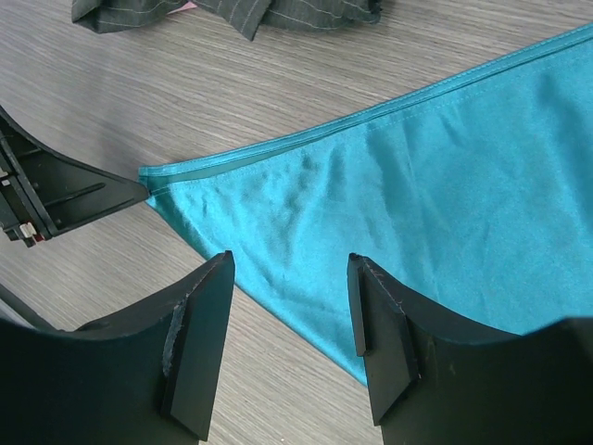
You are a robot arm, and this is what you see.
I want to know how far the surface at (501, 285) is from the camera. -> 22.5 cm.
I want to know how far the surface at (336, 184) is from the camera. -> 26.2 cm.
I want to know how far the surface at (319, 42) is from the camera. -> 26.2 cm.
I want to know how far the surface at (4, 160) is from the camera. -> 24.0 cm.
I want to know how far the surface at (237, 425) is from the camera. -> 30.7 cm.
